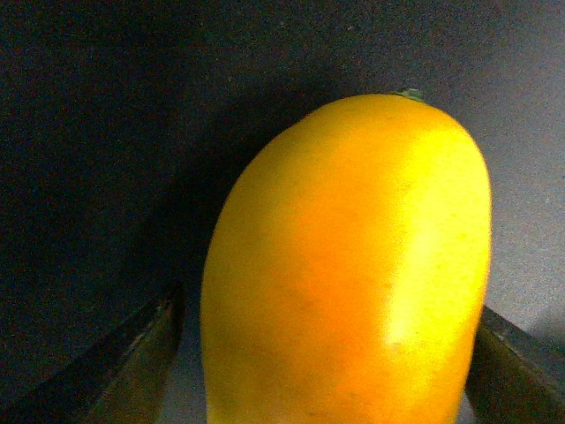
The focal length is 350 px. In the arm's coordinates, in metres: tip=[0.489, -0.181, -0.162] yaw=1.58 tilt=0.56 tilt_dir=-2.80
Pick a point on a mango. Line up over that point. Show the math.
Mango: at (353, 256)
Spot straight below the gripper: (310, 295)
Gap right in the image ≈ 0.012 m
Gap up in the image ≈ 0.016 m
Image right, in the arm's axes = (cos(yaw), sin(yaw)) = (cos(1.58), sin(1.58)) = (-0.009, 1.000)
Image up, in the arm's axes = (-sin(yaw), cos(yaw)) = (-1.000, -0.009)
Move = gap right × image right + gap up × image up = 0.012 × (-0.009, 1.000) + 0.016 × (-1.000, -0.009) = (-0.016, 0.012) m
New position = tip + move = (0.489, -0.181) + (-0.016, 0.012) = (0.473, -0.169) m
Distance to move = √((-0.016)² + 0.012²) = 0.02000 m
Lined up to begin with (within 0.02 m)? 0.02000 ≥ 0.02, so no
